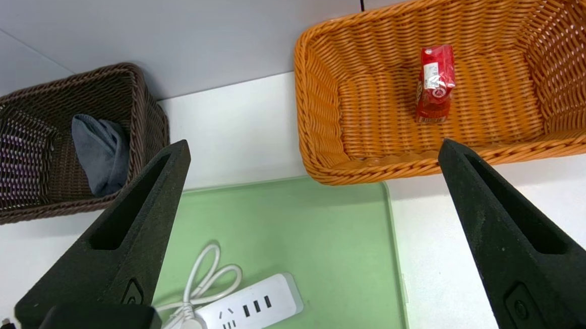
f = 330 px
**Question:** What's the distance to the grey cloth at (x=98, y=151) from the camera position? Give it in m. Round it. Just the number.
**Answer:** 0.46

**Question:** Determine whether the point at (x=362, y=56) is positioned at a distance of less than 0.3 m from the camera.
**Answer:** no

**Question:** Say the depth of the point at (x=182, y=199). Give it in m. Round it. Just the number.
**Answer:** 0.48

**Question:** What is the true 3D distance from the grey cloth at (x=98, y=151) to the point at (x=362, y=56)? Give it in m. Round it. Just the number.
**Answer:** 0.39

**Question:** Please report the distance between the lens and the point at (x=471, y=284). Give it in m. Round it. Just the number.
**Answer:** 0.35

**Question:** Any idea how far the point at (x=210, y=175) is from the point at (x=77, y=188)? Give it in m. Round it. Just the number.
**Answer:** 0.24

